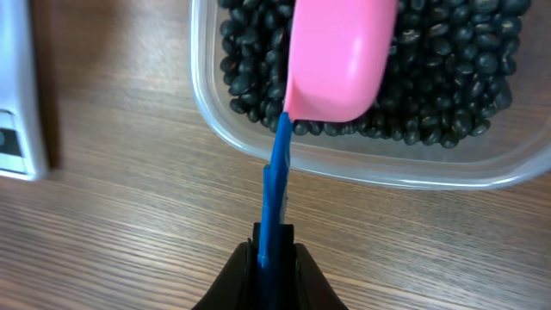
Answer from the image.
point [104, 226] depth	25cm
point [515, 120] depth	17cm
the beans at [448, 86] depth	15cm
point [410, 197] depth	19cm
point [260, 291] depth	8cm
